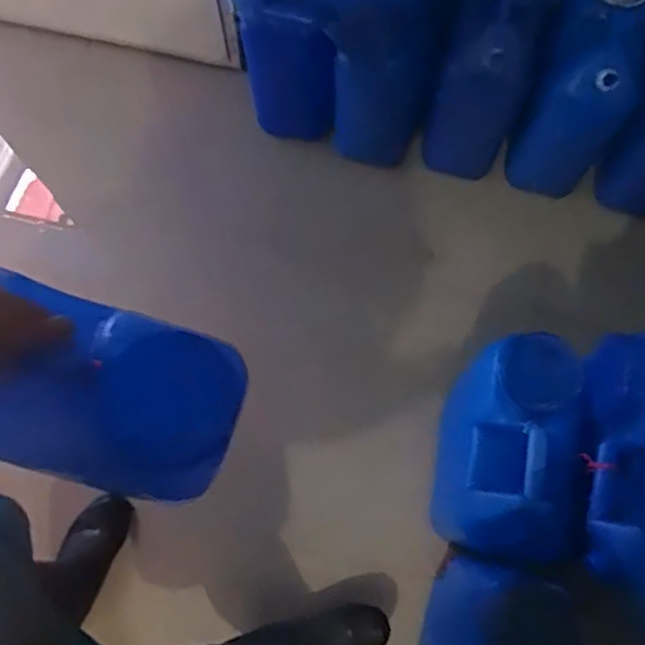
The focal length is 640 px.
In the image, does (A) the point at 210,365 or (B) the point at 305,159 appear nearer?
(A) the point at 210,365

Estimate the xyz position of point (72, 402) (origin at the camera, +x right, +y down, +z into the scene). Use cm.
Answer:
(-23.3, 7.5, 60.6)

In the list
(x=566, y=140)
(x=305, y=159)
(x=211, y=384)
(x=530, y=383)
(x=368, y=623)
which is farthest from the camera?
(x=305, y=159)

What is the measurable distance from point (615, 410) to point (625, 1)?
802mm

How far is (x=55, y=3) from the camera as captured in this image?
148.1 centimetres

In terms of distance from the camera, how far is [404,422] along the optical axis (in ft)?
4.195

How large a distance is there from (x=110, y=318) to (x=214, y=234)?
972 mm

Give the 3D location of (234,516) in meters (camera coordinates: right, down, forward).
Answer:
(-0.173, 0.385, 1.279)

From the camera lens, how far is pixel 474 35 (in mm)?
1156

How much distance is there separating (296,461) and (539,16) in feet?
3.325

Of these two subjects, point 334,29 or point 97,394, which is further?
point 334,29

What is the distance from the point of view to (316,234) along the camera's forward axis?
5.180 feet

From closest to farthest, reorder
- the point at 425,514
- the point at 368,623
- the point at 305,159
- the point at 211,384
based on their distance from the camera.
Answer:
the point at 211,384
the point at 368,623
the point at 425,514
the point at 305,159

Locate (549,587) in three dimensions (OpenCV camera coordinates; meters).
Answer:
(0.299, 0.348, 0.831)

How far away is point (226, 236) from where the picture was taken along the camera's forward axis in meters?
1.639

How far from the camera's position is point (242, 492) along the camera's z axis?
129.4 cm

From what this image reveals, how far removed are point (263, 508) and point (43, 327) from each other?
83.4cm

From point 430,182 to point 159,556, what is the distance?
0.981 metres

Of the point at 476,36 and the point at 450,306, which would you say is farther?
the point at 450,306

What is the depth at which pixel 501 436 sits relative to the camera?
3.086 ft

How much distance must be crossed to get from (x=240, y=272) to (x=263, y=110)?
15.99 inches

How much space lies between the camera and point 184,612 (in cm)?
121.6

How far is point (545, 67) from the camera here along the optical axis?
1276 millimetres
